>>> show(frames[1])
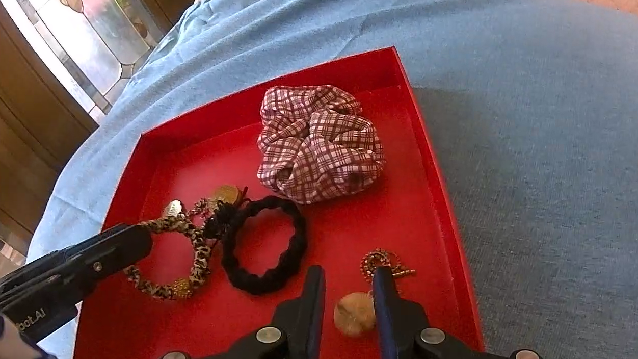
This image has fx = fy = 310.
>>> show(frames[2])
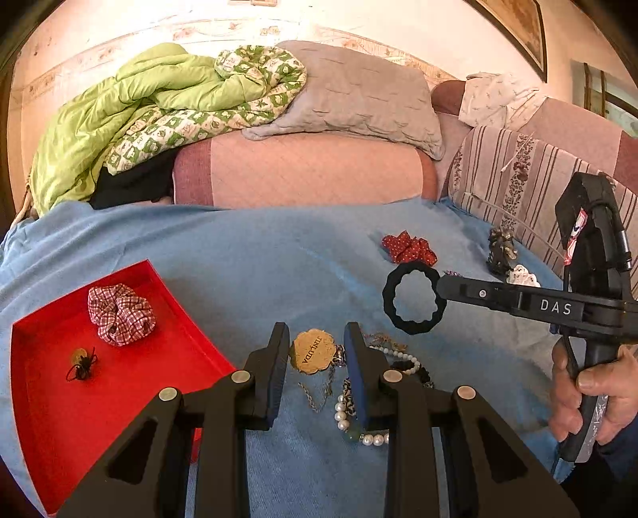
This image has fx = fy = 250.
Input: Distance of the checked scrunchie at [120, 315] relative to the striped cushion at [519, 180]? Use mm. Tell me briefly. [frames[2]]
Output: The distance from the striped cushion at [519, 180] to the checked scrunchie at [120, 315] is 892 mm.
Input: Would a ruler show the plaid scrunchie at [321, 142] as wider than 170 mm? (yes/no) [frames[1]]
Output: No
